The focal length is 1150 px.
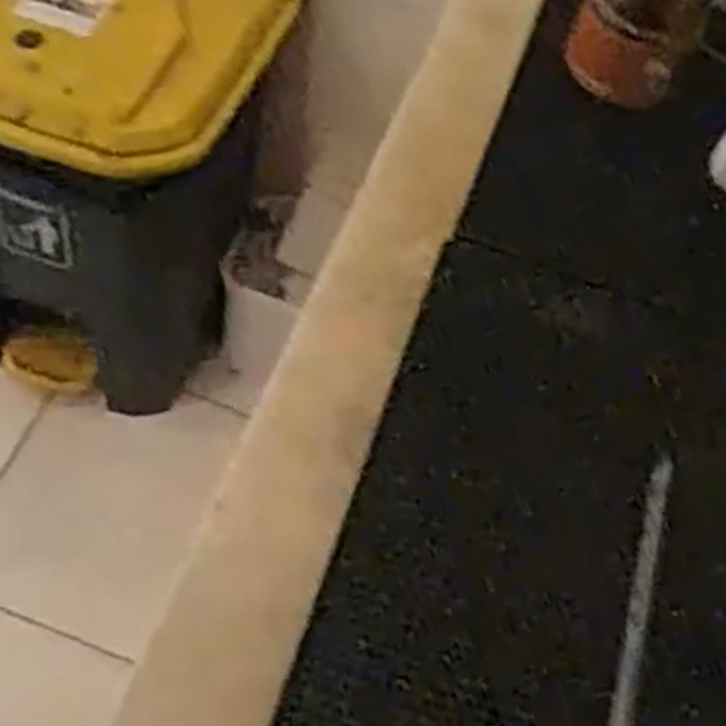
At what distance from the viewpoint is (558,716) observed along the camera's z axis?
1.775ft

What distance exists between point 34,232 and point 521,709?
0.951 metres

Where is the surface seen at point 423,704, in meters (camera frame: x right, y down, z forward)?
(0.028, 0.157, 0.536)

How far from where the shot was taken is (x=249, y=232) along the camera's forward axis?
1.533m

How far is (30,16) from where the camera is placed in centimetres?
117.8

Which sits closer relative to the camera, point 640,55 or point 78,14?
point 640,55

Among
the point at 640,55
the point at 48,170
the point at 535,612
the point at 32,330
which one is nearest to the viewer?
the point at 535,612

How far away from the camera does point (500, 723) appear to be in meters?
0.537

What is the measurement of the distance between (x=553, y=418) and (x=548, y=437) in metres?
0.013

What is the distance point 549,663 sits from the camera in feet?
1.818

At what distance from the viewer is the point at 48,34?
3.831 feet

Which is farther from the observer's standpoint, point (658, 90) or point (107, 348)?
point (107, 348)

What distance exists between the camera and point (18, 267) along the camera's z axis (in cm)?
149.8

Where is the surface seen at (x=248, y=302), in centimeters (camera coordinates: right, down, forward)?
(-15.4, -8.1, 153.6)

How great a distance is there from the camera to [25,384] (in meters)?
1.572

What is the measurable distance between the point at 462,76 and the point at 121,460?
0.892 meters

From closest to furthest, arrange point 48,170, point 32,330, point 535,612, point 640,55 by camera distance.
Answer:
point 535,612
point 640,55
point 48,170
point 32,330

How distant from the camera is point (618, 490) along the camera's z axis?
0.597 meters

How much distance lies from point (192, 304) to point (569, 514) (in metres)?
1.048

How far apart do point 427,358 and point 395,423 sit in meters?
0.048

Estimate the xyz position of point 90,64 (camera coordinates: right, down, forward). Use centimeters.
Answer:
(-27.6, -30.2, 114.9)

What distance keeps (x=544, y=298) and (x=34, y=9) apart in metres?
0.755

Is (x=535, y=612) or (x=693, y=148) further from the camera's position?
(x=693, y=148)
